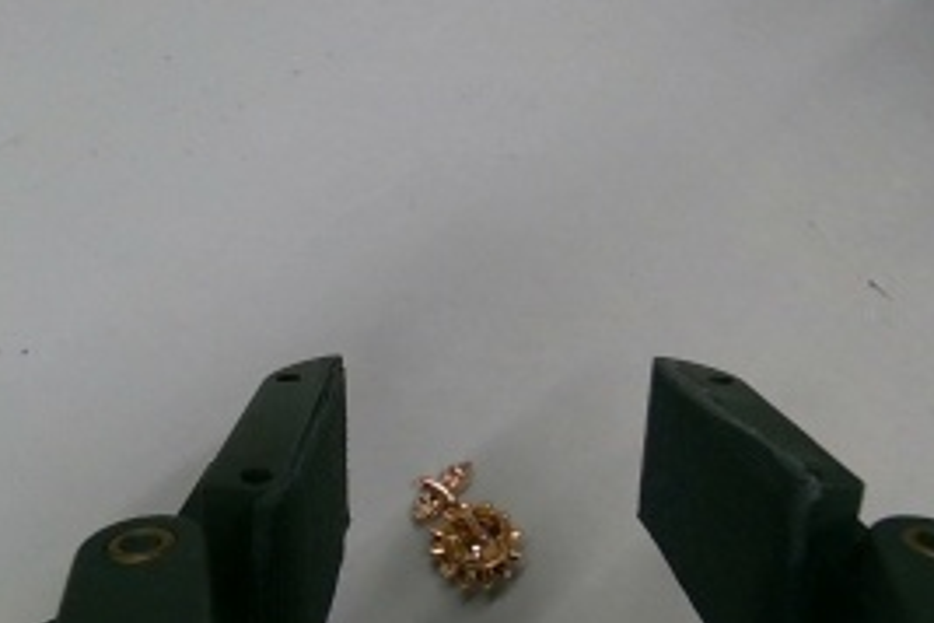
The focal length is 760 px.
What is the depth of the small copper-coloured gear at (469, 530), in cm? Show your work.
Physical size ~ 2.0 cm
Opposite edges: (445, 472), (493, 585)
Size in the image = sqrt((493 - 445)**2 + (585 - 472)**2) = 123 px
Distance from the camera = focal length * physical size / size in the image = 760 * 2.0 / 123 = 12.4 cm
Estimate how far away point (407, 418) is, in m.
0.133
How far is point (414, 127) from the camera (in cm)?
15.9
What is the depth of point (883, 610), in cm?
6.5
